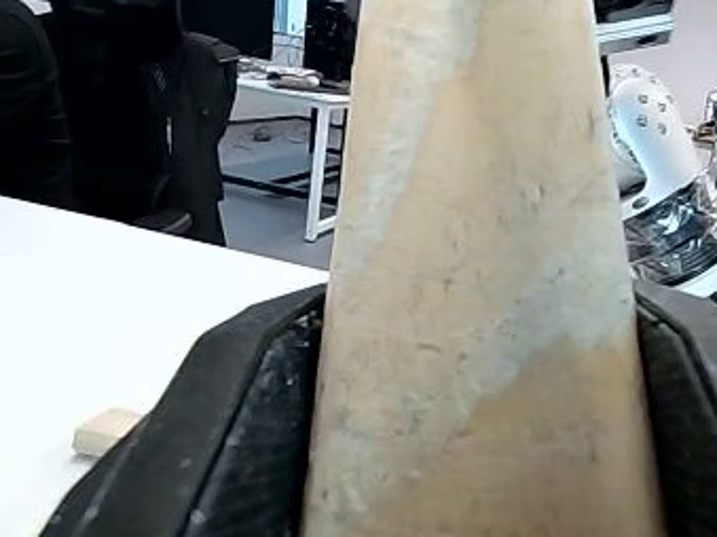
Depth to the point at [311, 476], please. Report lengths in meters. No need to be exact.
0.07 m.

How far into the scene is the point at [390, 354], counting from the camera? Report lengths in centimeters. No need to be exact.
7 cm.

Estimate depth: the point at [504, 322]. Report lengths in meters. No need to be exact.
0.07 m.

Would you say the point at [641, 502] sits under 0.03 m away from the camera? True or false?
False.

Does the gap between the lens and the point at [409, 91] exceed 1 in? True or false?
True.

